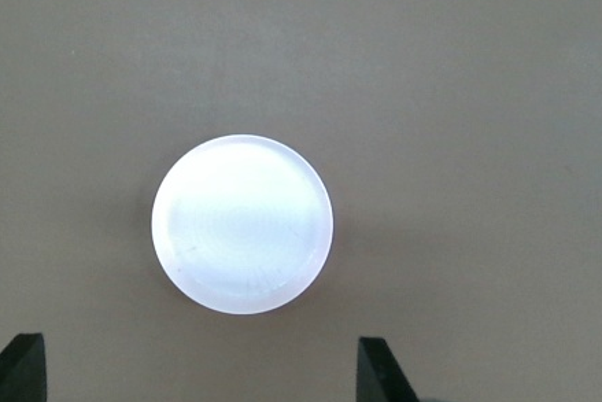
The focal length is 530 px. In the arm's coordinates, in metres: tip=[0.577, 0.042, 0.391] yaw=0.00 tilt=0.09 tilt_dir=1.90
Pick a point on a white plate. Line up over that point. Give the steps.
White plate: at (243, 213)
Where the gripper would land: (239, 203)
Error right in the image ≈ 0.004 m
Error up in the image ≈ -0.010 m
Image right, in the arm's axes = (cos(yaw), sin(yaw)) = (cos(0.00), sin(0.00)) = (1.000, 0.000)
Image up, in the arm's axes = (-sin(yaw), cos(yaw)) = (0.000, 1.000)
Move = error right × image right + error up × image up = 0.004 × (1.000, 0.000) + (-0.010) × (0.000, 1.000) = (0.004, -0.010) m
New position = tip + move = (0.577, 0.042) + (0.004, -0.010) = (0.581, 0.032) m
Distance to move = √(0.004² + (-0.010)²) = 0.011 m
Lined up to begin with (within 0.02 m)? 0.011 < 0.02, so yes
